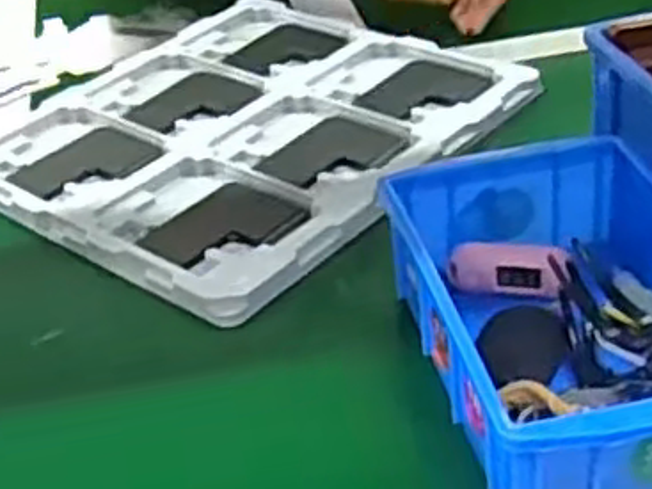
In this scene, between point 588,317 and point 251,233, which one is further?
point 251,233

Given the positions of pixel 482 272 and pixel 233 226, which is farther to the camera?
pixel 233 226

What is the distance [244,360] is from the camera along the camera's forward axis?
0.555 meters

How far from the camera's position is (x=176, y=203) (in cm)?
65.8

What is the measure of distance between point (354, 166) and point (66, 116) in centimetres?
22.2

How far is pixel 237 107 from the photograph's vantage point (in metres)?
0.746

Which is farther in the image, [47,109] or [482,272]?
[47,109]

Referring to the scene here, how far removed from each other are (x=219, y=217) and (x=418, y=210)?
0.444 ft

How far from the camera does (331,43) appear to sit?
0.810m

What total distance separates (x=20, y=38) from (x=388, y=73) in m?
0.331

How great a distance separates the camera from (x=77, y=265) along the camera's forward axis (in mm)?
603

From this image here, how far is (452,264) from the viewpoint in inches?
22.21

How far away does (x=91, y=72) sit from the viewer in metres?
0.825

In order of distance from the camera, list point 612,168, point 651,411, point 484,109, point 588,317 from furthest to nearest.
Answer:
point 484,109 → point 612,168 → point 588,317 → point 651,411

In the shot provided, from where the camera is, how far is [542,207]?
0.584 m

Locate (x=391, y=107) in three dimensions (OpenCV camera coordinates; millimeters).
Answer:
(45, -93, 734)

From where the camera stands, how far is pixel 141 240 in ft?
2.019

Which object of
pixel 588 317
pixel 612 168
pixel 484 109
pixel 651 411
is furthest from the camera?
pixel 484 109

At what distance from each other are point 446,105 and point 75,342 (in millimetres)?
300

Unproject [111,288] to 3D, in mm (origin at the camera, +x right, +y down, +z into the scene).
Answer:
(-118, 24, 589)

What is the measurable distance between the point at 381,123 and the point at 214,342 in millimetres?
222

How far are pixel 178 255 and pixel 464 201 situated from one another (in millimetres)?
161

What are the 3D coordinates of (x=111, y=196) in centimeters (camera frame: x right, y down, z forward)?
(-13.3, -2.9, 65.9)
